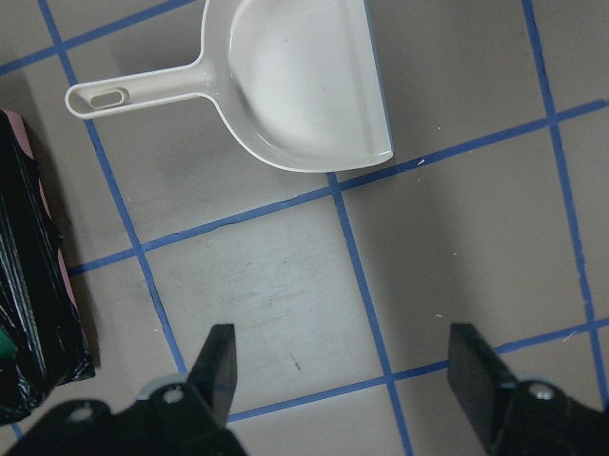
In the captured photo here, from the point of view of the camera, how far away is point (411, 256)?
50.2 cm

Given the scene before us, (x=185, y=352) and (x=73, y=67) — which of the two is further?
(x=185, y=352)

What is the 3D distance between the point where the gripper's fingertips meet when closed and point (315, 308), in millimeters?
364

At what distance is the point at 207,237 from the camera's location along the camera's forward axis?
0.510 m

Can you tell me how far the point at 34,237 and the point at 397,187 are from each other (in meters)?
0.392

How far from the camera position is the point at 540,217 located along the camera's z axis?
1.597ft

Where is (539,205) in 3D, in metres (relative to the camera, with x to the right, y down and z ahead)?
(0.247, -0.023, 0.485)

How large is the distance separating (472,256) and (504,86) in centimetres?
18.4

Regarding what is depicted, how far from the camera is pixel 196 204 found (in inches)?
19.81

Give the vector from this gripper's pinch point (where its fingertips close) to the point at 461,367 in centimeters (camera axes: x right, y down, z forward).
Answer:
(3.3, 0.4, -2.6)

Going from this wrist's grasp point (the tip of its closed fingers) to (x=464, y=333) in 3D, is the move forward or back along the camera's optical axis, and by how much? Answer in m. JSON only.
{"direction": "back", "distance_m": 0.025}

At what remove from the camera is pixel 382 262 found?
1.657 ft

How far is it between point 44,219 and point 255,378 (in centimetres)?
30.1

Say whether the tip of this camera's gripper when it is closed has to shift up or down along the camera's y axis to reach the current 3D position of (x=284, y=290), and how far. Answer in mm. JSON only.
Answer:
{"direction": "down", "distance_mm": 35}

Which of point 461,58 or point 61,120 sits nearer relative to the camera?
point 461,58

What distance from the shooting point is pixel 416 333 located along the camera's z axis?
51.8 cm

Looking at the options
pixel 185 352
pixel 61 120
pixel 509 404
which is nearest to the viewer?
pixel 509 404

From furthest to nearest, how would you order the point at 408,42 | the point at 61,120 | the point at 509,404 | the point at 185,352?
the point at 185,352 > the point at 61,120 > the point at 408,42 > the point at 509,404

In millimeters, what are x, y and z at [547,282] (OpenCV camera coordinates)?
(265, 63, 500)

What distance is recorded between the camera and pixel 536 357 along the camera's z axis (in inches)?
20.34

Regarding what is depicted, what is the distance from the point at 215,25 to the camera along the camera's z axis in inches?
17.55

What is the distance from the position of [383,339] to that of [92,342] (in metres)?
0.352

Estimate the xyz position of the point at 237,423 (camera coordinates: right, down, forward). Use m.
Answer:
(-0.093, 0.245, 0.552)

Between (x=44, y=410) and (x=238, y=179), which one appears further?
(x=44, y=410)

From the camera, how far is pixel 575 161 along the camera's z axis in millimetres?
474

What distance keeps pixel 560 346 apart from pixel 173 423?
0.538 m

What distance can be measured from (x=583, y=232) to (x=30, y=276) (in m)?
0.588
